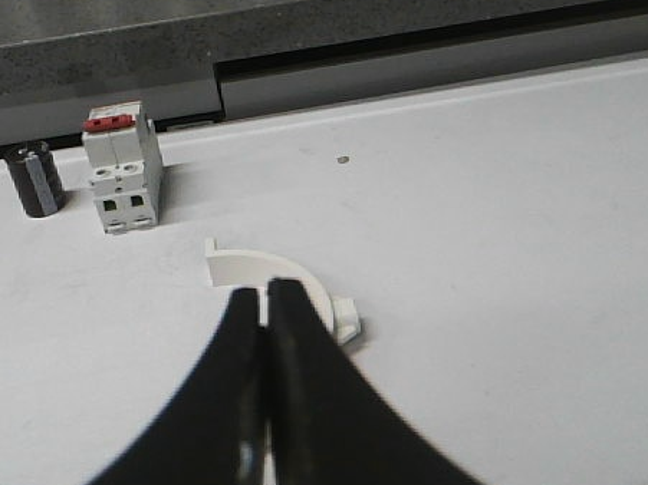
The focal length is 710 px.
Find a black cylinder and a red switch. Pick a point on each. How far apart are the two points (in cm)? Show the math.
Black cylinder: pixel (29, 161), depth ≈ 47.5 cm
Red switch: pixel (115, 122), depth ≈ 44.9 cm
Difference in the image plane ≈ 6.7 cm
Depth difference = 47.5 - 44.9 = 2.6 cm
Distance = √(difference in the image plane² + depth difference²) = √(6.7² + 2.6²) = 7.2 cm
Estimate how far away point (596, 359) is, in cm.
31.8
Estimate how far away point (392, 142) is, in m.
0.51
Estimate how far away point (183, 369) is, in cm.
35.0
